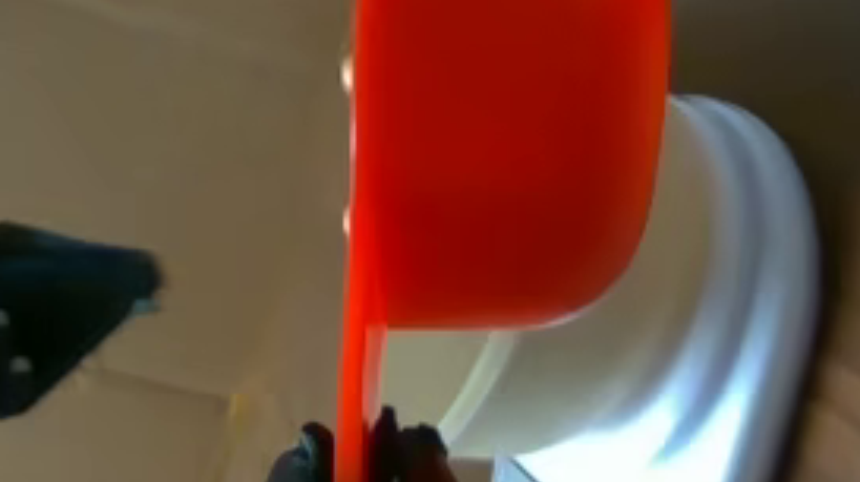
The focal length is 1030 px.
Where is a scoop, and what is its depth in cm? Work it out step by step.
Location: (515, 1)
Edge pixels: (355, 149), (657, 163)
Apparent size = sqrt((657 - 355)**2 + (163 - 149)**2) = 302 px
True size ~ 2.6 cm
Depth = focal length * true size / apparent size = 1030 * 2.6 / 302 = 8.9 cm
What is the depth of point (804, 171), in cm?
34.3
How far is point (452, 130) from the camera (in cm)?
8.5
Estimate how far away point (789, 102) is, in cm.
36.1
